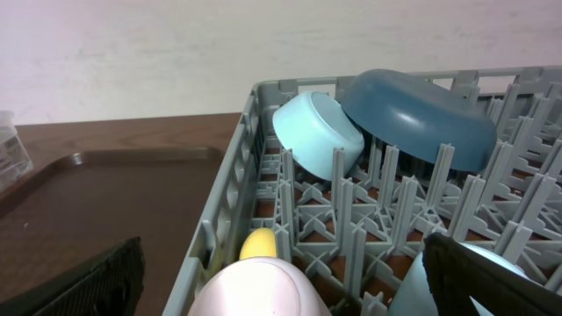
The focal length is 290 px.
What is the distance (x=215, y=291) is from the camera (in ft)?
0.374

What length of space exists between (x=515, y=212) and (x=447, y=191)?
64 millimetres

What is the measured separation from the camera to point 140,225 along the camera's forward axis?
0.342 meters

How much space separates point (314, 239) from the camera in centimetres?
29.5

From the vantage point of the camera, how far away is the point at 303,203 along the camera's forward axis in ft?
1.117

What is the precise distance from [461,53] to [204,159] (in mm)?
524

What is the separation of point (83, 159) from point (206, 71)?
0.276m

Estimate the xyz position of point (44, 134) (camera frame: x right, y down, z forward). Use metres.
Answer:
(-0.497, -0.046, 0.600)

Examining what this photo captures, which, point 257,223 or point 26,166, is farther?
point 26,166

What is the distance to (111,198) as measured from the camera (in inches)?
15.40

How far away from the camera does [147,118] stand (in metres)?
0.634

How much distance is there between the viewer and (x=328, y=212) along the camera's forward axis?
318 mm

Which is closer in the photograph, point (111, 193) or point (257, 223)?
point (257, 223)

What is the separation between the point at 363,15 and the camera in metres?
0.519

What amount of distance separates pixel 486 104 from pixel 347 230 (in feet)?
1.194

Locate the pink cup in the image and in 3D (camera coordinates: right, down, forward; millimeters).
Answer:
[264,290], at (-5, 51, 109)

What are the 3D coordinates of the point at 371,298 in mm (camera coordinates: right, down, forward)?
(72, 109, 218)

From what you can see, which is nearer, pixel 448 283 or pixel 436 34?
pixel 448 283
